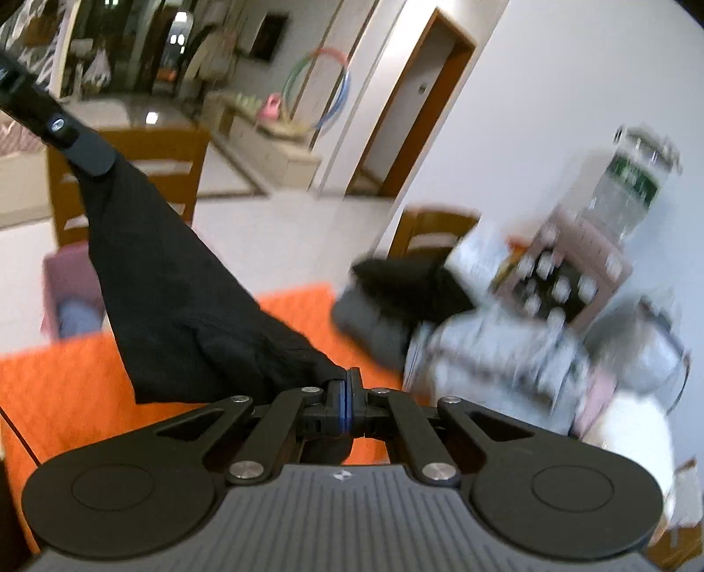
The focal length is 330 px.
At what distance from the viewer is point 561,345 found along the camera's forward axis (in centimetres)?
38.8

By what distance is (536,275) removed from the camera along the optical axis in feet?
2.656

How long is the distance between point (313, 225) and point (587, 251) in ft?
7.110

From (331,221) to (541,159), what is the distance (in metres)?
2.046

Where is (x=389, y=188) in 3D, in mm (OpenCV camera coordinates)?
(554, -1433, 4074)

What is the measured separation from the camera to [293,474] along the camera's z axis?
55mm

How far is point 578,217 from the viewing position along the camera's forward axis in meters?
0.687

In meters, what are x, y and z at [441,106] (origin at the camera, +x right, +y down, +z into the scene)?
(1.125, -2.271, 3.298)

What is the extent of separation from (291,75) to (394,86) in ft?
4.276

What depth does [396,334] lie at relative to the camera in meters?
0.485

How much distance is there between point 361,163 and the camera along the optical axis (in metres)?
3.432

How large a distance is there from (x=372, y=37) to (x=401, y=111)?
1.386 m

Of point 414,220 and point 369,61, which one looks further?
point 369,61

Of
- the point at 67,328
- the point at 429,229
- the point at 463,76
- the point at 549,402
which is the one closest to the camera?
the point at 549,402

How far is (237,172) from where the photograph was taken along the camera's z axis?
2888 millimetres

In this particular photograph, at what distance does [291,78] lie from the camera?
3159 mm

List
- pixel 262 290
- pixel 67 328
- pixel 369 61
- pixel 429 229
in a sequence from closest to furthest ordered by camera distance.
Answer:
pixel 67 328, pixel 429 229, pixel 262 290, pixel 369 61

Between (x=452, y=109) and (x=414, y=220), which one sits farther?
(x=452, y=109)

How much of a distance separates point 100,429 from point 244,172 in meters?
3.118

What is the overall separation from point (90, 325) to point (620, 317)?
139.8 centimetres

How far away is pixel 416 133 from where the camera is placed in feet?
11.910

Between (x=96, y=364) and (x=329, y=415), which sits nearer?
(x=329, y=415)

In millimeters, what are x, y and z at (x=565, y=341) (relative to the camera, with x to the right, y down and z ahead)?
(319, 63, 400)
